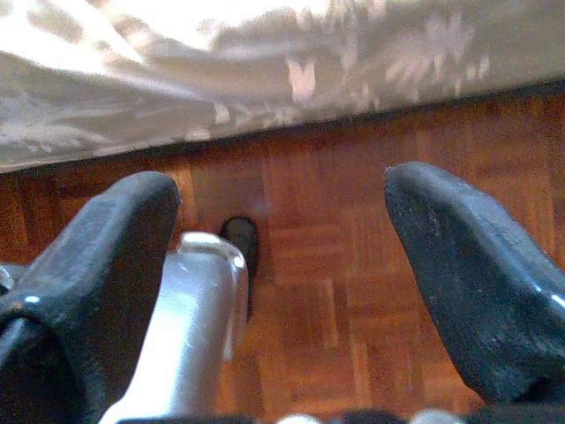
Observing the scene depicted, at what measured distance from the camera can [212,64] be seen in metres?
0.296

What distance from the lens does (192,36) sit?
0.864 feet

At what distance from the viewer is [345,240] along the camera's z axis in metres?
0.670

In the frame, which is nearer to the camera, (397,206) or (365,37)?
(397,206)

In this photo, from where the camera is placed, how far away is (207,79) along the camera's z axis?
314 mm

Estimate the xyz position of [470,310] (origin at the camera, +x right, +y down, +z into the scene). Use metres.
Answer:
(0.036, 0.019, 0.066)

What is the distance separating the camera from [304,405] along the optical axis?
700 millimetres

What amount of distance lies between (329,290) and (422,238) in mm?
620

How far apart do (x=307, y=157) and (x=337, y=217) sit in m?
0.126

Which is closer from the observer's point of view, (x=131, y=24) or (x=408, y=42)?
(x=131, y=24)

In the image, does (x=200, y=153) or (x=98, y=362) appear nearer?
(x=98, y=362)

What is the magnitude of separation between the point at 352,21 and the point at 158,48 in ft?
0.494

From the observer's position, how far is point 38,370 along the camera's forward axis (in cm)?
5.3

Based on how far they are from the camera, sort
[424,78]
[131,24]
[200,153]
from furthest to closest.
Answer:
[200,153]
[424,78]
[131,24]

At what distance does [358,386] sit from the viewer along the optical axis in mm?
697

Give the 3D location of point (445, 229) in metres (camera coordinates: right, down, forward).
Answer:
(0.034, 0.004, 0.072)

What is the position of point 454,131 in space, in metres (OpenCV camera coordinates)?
(0.323, -0.142, 0.646)

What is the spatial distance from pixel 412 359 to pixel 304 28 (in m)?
0.653

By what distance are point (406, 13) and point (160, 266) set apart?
0.282 m

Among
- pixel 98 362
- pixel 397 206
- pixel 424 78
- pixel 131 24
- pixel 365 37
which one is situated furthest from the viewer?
pixel 424 78

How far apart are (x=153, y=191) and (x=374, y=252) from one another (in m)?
0.631

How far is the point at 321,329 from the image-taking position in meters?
0.688

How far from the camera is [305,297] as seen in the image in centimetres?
68.2
